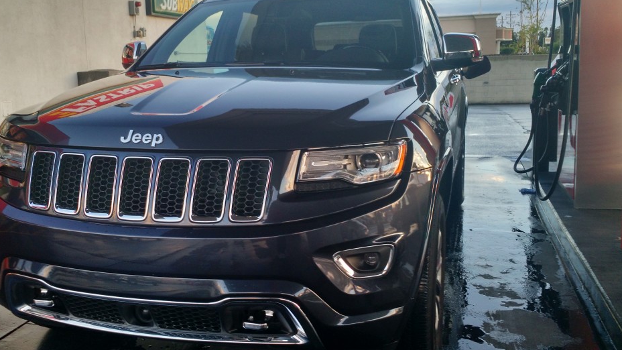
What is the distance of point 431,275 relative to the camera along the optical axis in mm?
2629

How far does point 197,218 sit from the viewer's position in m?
2.29

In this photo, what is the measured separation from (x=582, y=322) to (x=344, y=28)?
2.13 metres

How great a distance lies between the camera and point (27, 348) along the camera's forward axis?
3.25 meters

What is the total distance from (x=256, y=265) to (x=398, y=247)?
0.49 m

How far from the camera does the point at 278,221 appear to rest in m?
2.23

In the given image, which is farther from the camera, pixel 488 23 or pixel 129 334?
pixel 488 23

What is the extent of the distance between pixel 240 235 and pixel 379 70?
1485 mm

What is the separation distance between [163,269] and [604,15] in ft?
14.9

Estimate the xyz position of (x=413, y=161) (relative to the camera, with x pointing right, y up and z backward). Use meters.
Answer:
(0.37, 0.05, -2.42)

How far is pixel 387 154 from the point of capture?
2.37m

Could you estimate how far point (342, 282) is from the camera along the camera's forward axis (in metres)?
2.23

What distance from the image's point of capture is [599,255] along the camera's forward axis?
4347 millimetres

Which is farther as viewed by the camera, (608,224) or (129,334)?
(608,224)

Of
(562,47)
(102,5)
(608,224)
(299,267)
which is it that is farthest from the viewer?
(102,5)

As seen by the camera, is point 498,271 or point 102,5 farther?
point 102,5

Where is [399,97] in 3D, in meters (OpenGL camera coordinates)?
(0.37, 0.32, -2.78)

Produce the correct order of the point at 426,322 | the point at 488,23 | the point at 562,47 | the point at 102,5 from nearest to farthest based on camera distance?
the point at 426,322, the point at 562,47, the point at 102,5, the point at 488,23

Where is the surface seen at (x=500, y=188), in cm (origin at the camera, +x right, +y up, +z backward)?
(205, -15, -731)

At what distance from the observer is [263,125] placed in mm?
2365

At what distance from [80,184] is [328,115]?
93 centimetres

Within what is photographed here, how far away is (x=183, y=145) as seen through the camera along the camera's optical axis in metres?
2.33

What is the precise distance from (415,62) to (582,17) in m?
2.61
